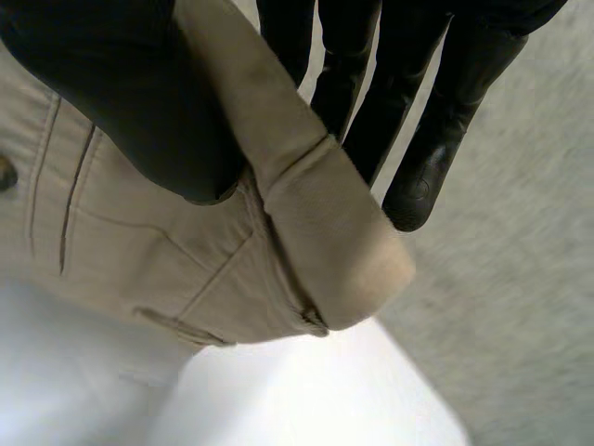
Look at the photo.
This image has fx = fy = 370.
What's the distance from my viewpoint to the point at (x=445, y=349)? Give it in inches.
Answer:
I'd estimate 27.7 inches.
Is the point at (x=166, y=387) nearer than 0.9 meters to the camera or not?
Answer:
Yes.
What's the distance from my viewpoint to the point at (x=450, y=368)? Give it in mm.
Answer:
Approximately 704 millimeters.
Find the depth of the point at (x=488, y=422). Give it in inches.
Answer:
Approximately 26.9 inches.
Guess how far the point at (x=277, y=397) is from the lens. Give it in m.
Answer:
0.438 meters or so.
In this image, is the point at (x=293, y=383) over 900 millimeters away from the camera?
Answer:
No.
